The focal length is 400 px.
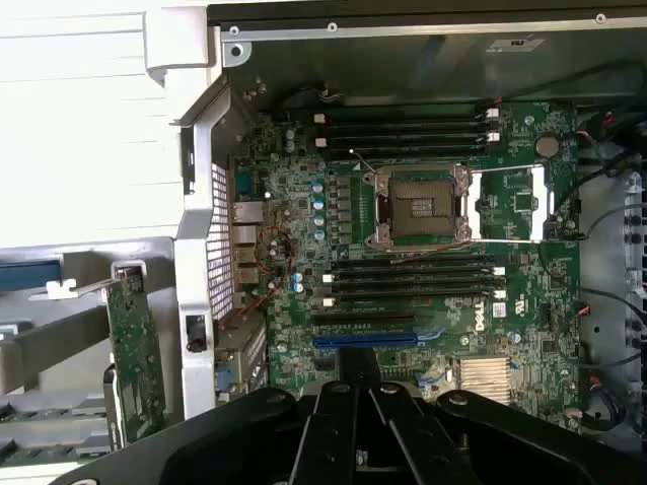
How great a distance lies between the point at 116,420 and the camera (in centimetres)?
29.9

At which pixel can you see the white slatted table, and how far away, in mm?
[79,122], 372 mm

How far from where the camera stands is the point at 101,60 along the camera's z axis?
37.1 cm

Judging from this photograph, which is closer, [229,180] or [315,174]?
[229,180]

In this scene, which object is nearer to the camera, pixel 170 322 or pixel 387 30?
pixel 387 30

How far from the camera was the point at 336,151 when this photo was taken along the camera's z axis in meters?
0.352

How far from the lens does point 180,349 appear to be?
37.8 centimetres

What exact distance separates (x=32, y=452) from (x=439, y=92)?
0.489 metres

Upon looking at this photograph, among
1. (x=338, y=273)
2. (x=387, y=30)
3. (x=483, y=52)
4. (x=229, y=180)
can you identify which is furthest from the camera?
(x=338, y=273)

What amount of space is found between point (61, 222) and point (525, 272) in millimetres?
436

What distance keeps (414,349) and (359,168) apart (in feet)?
0.560

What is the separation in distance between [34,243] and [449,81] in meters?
0.400

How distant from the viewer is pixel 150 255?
1.229 ft

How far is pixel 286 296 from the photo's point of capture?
0.360 m

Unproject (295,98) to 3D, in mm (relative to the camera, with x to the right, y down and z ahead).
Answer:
(-23, -117, 328)

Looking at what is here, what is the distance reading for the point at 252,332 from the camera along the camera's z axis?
30.3 cm

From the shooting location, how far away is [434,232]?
35.5 cm

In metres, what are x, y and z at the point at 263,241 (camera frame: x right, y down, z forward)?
(-0.054, 0.000, 0.356)
